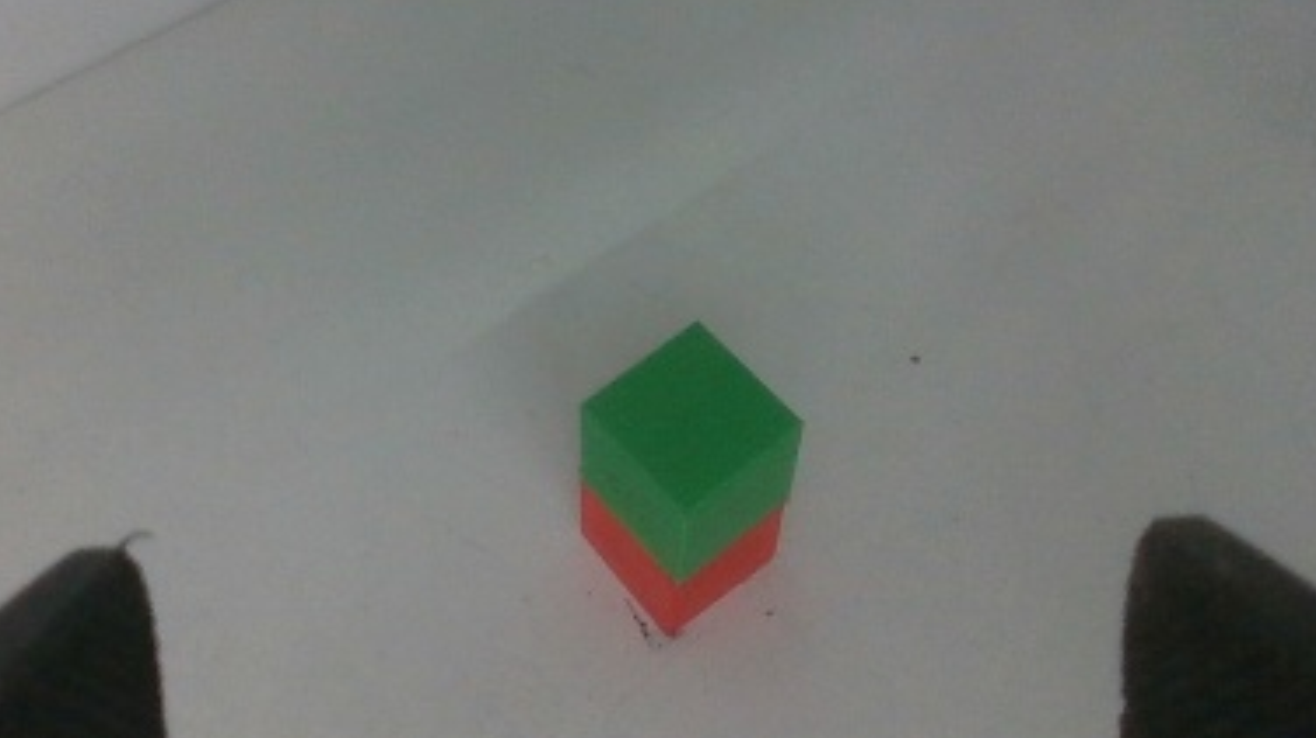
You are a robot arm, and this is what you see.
Operator: Let's figure out how wide the small matte green cube at (694, 435) is. [cm]
Robot: 6.3 cm.
Operator: camera to the small matte green cube at (694, 435) distance pls
[cm]
Robot: 48.5 cm.
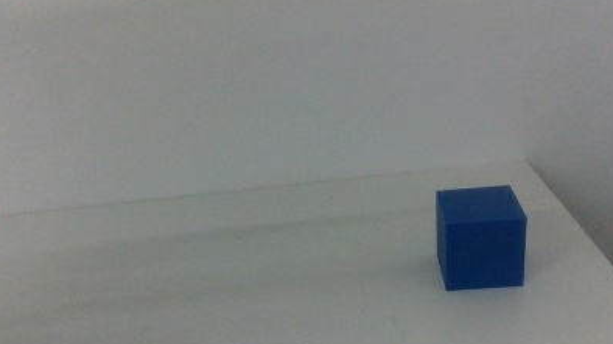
Operator: Let's figure out how wide the small matte deep-blue cube at (479, 212) is. [cm]
Robot: 5.4 cm.
Operator: camera to the small matte deep-blue cube at (479, 212) distance pls
[cm]
Robot: 44.8 cm.
